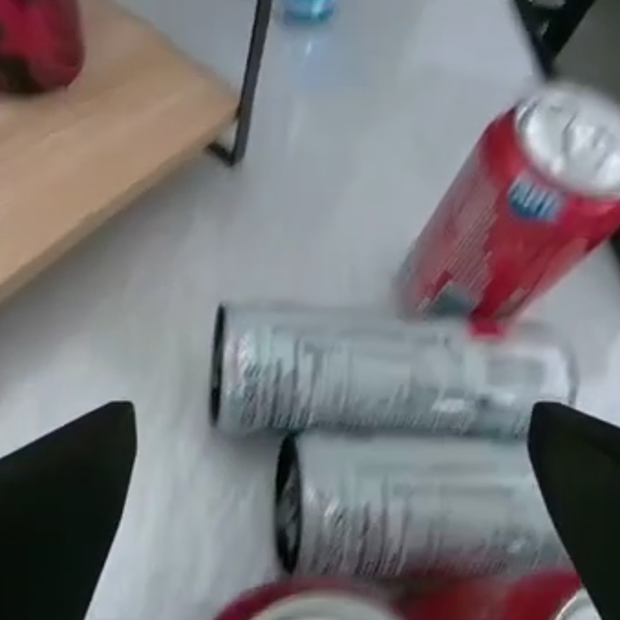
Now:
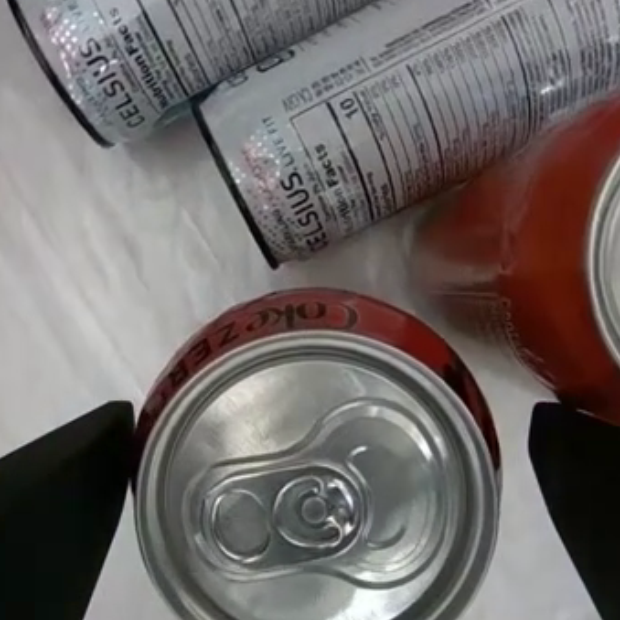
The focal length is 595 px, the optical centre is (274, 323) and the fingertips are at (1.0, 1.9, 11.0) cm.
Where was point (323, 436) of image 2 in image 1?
out of view
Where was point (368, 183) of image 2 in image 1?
[385, 548]
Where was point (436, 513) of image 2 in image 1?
out of view
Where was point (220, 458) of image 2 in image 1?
out of view
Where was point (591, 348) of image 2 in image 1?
out of view
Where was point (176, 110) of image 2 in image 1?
[271, 430]
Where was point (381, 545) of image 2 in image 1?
out of view
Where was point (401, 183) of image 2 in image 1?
[405, 559]
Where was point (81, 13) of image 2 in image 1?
[260, 350]
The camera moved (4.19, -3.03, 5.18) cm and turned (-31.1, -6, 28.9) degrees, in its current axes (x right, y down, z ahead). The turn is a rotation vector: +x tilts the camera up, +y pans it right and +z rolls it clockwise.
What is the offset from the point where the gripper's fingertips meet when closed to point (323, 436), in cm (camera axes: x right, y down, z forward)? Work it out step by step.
Same point in image 1: out of view, so can't triangulate
Depth by eye ≈ 9.0 cm
Right of the camera = (x - centre x) * depth / focal length = (323 - 274) * 9.0 / 595 = 0.7 cm
Down from the camera = (y - centre y) * depth / focal length = (436 - 323) * 9.0 / 595 = 1.7 cm
From the fingertips = (right, down, depth) - fingertips = (0.7, 1.7, 9.0) - (1.0, 1.9, 11.0) = (-0.3, -0.2, -2.0) cm
Would the fingertips close on that exact spot? yes
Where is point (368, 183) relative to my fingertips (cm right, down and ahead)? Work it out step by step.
Same point in image 1: (385, 548)
Lens distortion: small
Without the rotation = (385, 548) rotated by (31.1, 6, -28.9) degrees = (461, 130)
Shift in x = 461 - 368 = 93 px
Pixels from centre = 461 - 274 = 187 px
Depth = (focal length * move right - pixels from centre * move ahead) / shift = (595 * 4.19 - 187 * 5.18) / 93 = (2493.05 - 968.66) / 93 = 1524.39 / 93 = 16.4 cm
Right of the camera = (x - centre x) * depth / focal length = (368 - 274) * 16.4 / 595 = 2.6 cm
Down from the camera = (y - centre y) * depth / focal length = (183 - 323) * 16.4 / 595 = -3.9 cm
From the fingertips = (right, down, depth) - fingertips = (2.6, -3.9, 16.4) - (1.0, 1.9, 11.0) = (1.6, -5.8, 5.4) cm
Would the fingertips close on that exact spot? no
